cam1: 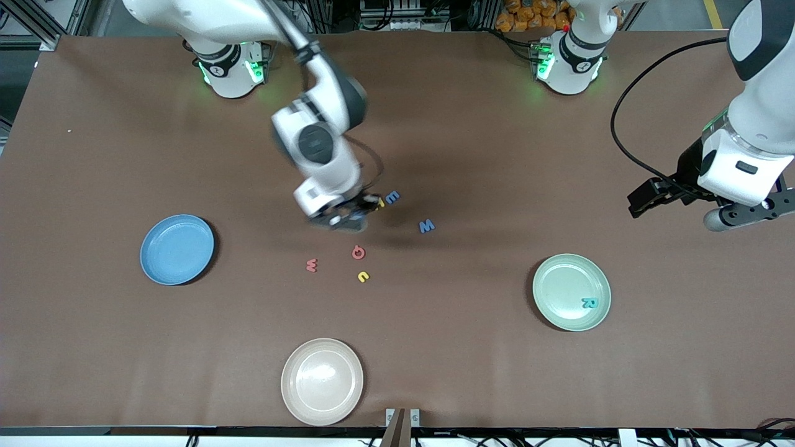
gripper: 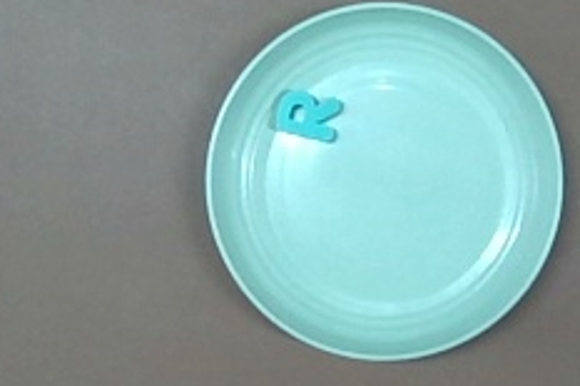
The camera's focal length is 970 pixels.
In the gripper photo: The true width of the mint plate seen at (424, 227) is 20.1 centimeters.
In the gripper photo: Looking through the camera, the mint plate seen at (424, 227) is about 56.2 centimeters away.
